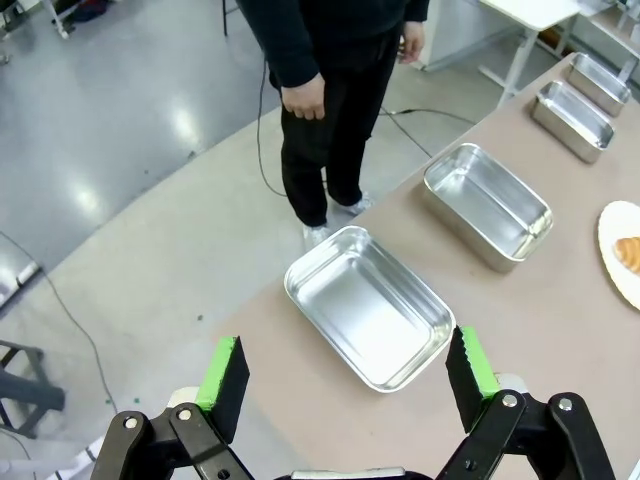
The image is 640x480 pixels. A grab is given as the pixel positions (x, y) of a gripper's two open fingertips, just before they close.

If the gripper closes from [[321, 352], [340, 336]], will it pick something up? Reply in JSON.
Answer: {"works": true}

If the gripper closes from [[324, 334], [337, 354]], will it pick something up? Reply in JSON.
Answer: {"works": false, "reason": "too_narrow"}

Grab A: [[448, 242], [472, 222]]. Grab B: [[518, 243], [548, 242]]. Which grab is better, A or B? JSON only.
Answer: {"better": "A", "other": "off_balance"}

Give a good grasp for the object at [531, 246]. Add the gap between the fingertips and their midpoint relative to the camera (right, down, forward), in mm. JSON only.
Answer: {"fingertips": [[520, 230], [547, 255]], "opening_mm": 56, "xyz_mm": [309, -4, 463]}

